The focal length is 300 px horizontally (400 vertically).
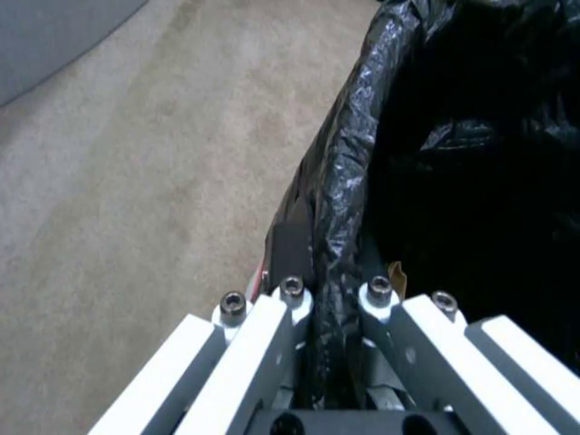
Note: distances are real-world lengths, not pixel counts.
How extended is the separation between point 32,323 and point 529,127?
0.532 meters

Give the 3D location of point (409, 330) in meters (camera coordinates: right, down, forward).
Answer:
(0.031, 0.022, 0.078)

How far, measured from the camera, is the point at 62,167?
489mm

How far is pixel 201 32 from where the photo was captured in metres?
0.810

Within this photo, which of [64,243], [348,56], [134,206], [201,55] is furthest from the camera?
[348,56]

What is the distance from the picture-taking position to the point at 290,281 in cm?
9.4

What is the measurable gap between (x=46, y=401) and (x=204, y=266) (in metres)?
0.226

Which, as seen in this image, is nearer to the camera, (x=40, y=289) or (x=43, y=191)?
(x=40, y=289)

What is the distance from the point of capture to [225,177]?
1.916 feet

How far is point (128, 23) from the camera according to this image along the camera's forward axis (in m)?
0.731

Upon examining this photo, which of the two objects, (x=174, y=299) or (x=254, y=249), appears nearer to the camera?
(x=174, y=299)

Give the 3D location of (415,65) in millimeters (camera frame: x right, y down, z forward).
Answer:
(62, -57, 147)

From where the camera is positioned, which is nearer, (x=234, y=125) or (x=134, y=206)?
(x=134, y=206)

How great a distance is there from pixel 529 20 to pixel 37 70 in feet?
2.361

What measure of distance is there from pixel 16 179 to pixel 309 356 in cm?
57.2

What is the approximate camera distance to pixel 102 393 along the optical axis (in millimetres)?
360

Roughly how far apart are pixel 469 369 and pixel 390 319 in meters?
0.024

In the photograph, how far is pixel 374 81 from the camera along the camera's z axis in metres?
0.120

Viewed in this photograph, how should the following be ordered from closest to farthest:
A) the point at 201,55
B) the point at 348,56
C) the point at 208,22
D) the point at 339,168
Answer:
1. the point at 339,168
2. the point at 201,55
3. the point at 208,22
4. the point at 348,56

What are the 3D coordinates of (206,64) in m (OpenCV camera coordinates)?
(-0.213, -0.292, 0.747)

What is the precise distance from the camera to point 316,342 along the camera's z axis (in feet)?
0.295

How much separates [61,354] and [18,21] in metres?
0.422

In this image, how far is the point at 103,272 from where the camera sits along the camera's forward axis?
0.429 m
